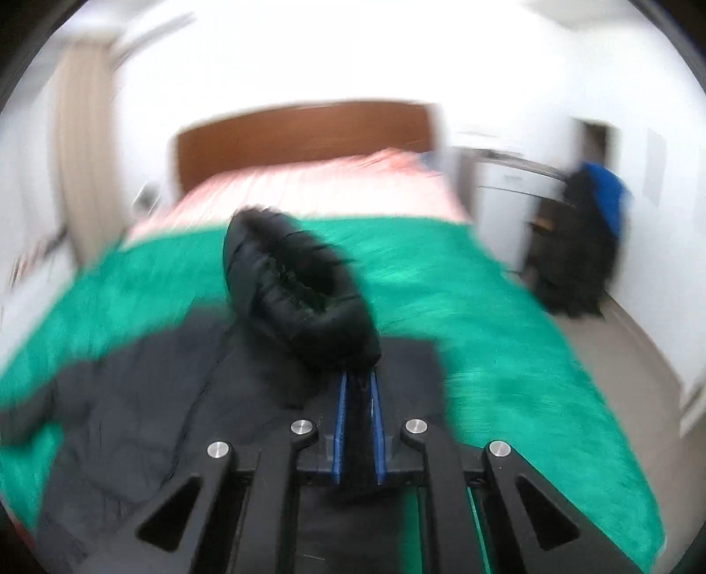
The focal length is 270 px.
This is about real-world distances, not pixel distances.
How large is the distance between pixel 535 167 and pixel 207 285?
6.021ft

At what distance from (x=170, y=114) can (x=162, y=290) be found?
5.950ft

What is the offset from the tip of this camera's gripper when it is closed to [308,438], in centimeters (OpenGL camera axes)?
(-1.6, -0.4, 5.7)

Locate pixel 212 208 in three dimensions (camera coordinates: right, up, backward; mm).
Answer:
(-667, 430, -1062)

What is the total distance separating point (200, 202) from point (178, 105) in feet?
3.44

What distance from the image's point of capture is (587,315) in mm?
1259

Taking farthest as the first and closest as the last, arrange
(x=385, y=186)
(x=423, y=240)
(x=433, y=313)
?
(x=385, y=186) → (x=423, y=240) → (x=433, y=313)

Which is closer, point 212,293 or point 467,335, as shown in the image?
point 467,335

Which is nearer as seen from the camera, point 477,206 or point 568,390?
point 568,390

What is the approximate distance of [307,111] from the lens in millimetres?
1335

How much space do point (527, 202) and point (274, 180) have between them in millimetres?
1455

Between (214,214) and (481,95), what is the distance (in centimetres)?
182.2

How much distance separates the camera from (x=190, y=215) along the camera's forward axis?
966 mm

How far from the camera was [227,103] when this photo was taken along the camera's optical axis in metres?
1.28

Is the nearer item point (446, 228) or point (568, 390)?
point (568, 390)

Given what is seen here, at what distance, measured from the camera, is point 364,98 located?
52.35 inches

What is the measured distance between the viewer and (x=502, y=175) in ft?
4.07

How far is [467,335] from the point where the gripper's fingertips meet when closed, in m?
0.31

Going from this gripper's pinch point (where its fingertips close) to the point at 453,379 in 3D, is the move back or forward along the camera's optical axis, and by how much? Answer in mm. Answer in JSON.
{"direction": "forward", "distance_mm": 192}

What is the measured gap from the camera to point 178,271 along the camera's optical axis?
559 millimetres

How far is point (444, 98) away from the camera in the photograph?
133.7 cm

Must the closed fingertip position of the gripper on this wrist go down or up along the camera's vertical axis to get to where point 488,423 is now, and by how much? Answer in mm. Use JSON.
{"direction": "down", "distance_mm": 107}

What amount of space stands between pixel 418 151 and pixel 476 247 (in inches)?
41.89

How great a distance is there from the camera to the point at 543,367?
1.073ft

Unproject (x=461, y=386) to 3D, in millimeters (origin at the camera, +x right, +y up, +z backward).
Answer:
(131, -106, -312)

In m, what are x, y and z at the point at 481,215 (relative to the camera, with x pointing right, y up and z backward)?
(0.713, 0.500, -1.392)

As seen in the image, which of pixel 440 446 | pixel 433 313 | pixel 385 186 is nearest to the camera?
pixel 440 446
